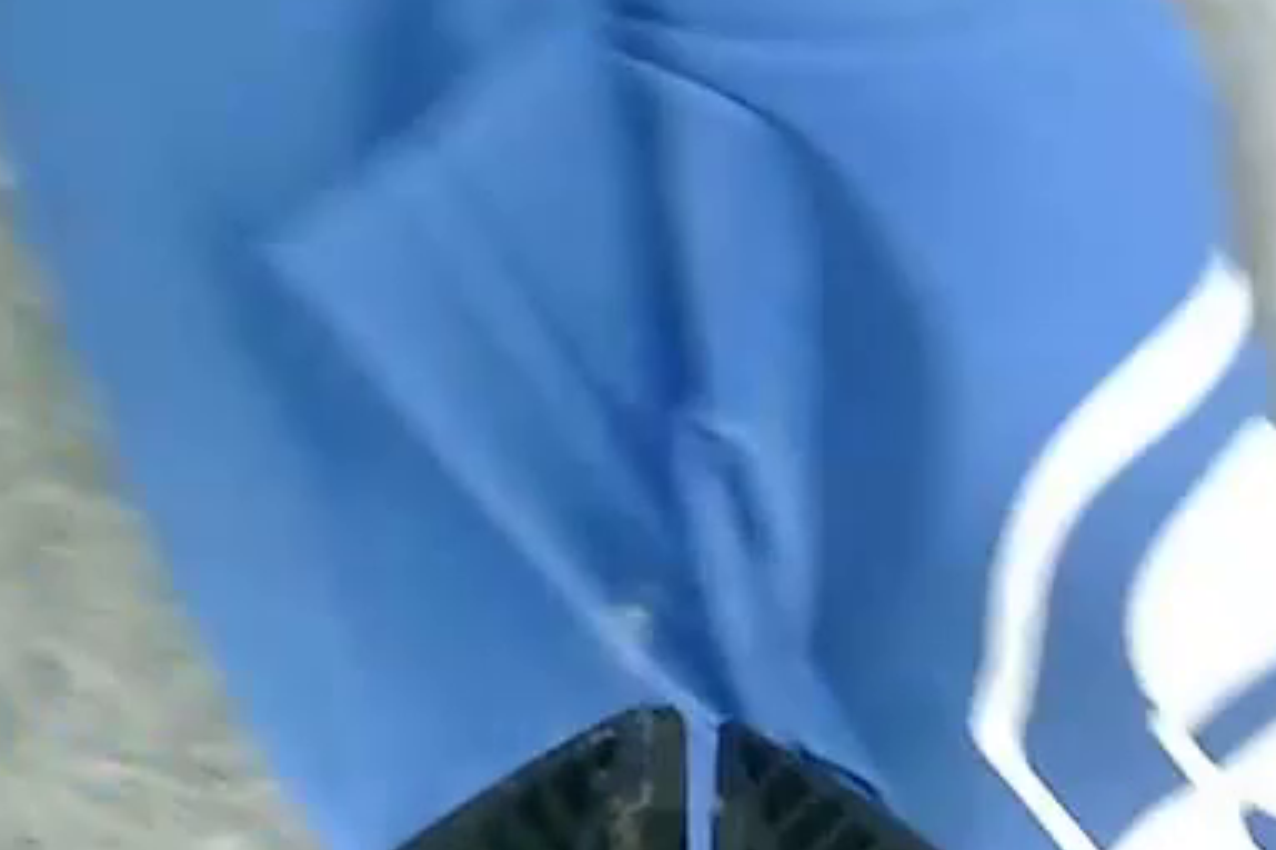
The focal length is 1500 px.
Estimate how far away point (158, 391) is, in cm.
15.8
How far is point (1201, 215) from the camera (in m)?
0.159
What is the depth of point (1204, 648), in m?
0.178
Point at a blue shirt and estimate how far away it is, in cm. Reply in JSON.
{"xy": [631, 235], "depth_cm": 15.4}
